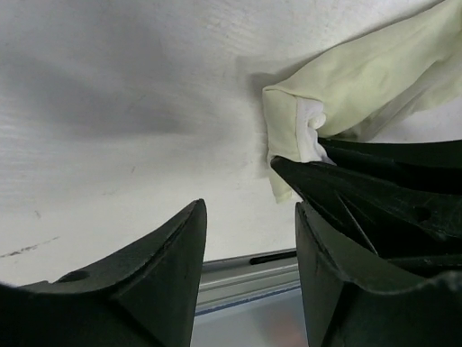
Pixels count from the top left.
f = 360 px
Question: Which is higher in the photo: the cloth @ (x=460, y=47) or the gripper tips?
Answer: In the photo, the cloth @ (x=460, y=47) appears higher than the gripper tips.

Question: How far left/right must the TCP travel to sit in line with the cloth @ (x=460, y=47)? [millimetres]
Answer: In the left-right direction, the cloth @ (x=460, y=47) is displaced from the claw by 122 mm right.

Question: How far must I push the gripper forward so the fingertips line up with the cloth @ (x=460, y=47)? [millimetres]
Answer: Counting only the direction the gripper points, the cloth @ (x=460, y=47) is ahead of the jaw tips by 110 mm.

